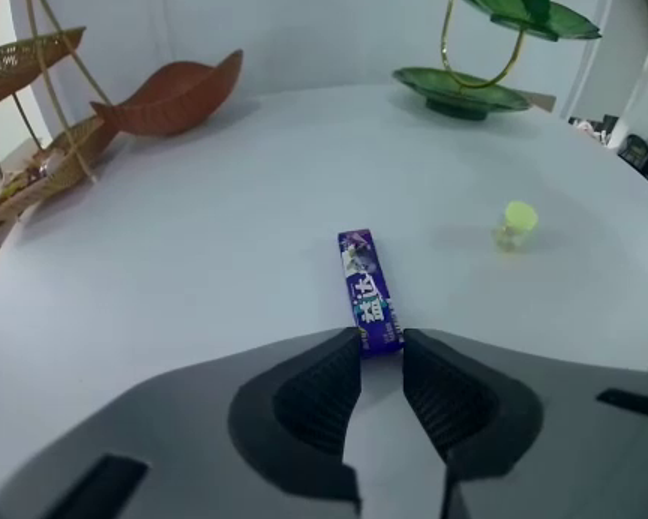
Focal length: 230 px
Tell which is farther away: the pack at [369, 284] or the surface at [335, 248].
A: the pack at [369, 284] B: the surface at [335, 248]
B
Camera-to-surface at [393, 99] range?
A: 563 mm B: 329 mm
B
The pack at [369, 284] from the surface at [348, 161], distance?
A: 75 mm B: 142 mm C: 21 mm D: 39 mm
B
Distance of the surface at [344, 390] from the lens?
A: 100 mm B: 42 mm C: 65 mm
A
Not the pixel distance, the real one: how far is the surface at [393, 99] from the surface at [363, 263]?
A: 166 mm B: 76 mm C: 360 mm
C
Determine the distance from the surface at [344, 390] to the surface at [423, 26].
A: 785 mm B: 476 mm
A
From where this photo was taken, how far away is the surface at [423, 26]?
A: 223 mm B: 376 mm
B
